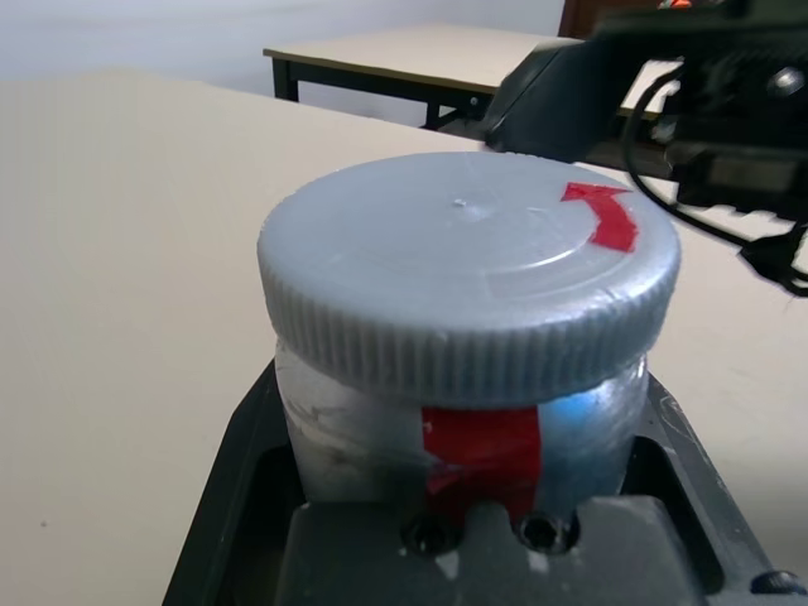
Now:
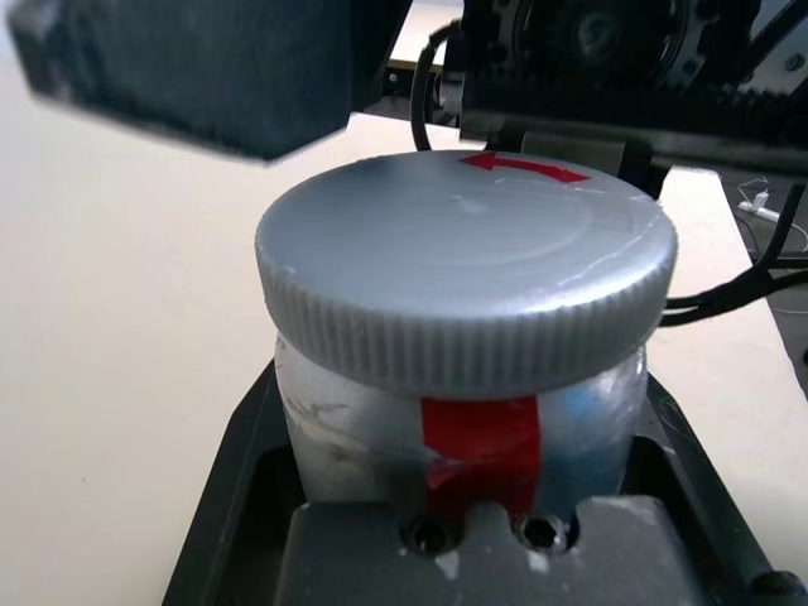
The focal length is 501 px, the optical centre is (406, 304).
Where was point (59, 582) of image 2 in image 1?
[149, 548]
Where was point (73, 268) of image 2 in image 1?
[165, 259]
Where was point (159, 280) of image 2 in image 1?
[242, 276]
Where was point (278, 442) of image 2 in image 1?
on the gripper
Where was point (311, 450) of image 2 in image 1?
on the gripper
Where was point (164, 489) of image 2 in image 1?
hidden
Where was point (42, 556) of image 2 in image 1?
[134, 522]
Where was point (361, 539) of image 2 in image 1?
on the gripper
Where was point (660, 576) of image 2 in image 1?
on the gripper
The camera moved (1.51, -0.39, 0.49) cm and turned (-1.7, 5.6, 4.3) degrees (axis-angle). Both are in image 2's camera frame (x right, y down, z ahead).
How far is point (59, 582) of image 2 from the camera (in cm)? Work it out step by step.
In image 1: (149, 548)
Lens distortion: small
With the camera's turn undone = (149, 548) rotated by (1.7, -5.6, -4.3) degrees = (108, 564)
Parallax in x = 108 - 59 = 49 px
Pixels from centre = 108 - 406 = -298 px
Depth = (focal length * move right - pixels from centre * move ahead) / parallax = (501 * 1.51 - (-298) * 0.49) / 49 = (756.51 - (-146.02)) / 49 = 902.53 / 49 = 18.4 cm
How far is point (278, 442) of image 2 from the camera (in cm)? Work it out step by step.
In image 1: it moves with the camera, so can't triangulate
Depth ≈ 8.5 cm
